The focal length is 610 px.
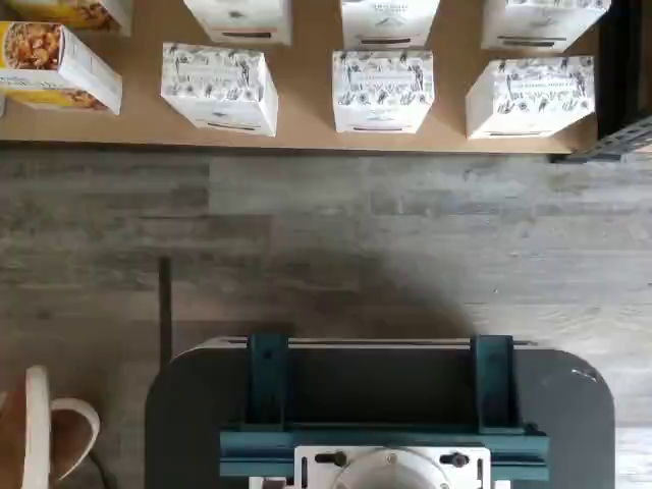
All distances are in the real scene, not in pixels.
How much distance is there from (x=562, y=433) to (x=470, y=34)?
1.909 feet

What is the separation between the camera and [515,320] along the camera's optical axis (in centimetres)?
99.1

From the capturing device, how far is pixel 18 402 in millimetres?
909

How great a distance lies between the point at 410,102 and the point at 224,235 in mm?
406

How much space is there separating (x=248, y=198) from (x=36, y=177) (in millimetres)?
349

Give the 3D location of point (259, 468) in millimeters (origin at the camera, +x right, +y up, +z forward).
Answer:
(-75, -212, 617)

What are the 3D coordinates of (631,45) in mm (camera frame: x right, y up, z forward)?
(407, 288, 848)

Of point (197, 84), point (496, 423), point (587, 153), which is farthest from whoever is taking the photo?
point (587, 153)

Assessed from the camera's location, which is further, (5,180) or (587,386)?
(5,180)

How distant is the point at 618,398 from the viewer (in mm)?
987

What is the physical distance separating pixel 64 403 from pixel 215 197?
402 millimetres

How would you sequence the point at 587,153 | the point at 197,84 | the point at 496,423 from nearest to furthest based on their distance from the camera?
1. the point at 496,423
2. the point at 197,84
3. the point at 587,153

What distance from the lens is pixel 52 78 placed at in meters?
0.764

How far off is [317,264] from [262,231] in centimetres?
10.5

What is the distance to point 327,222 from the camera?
1.000 meters

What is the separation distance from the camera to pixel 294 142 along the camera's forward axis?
0.933 m

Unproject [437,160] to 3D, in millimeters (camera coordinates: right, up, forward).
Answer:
(167, 154, 994)

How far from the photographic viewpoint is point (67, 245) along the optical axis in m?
1.013

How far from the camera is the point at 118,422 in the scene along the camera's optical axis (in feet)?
3.336

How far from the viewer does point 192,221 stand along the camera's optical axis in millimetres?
1006

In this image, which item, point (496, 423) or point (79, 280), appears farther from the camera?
point (79, 280)

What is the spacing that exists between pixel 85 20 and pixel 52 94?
5.02 inches

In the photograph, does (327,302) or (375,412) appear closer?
(375,412)
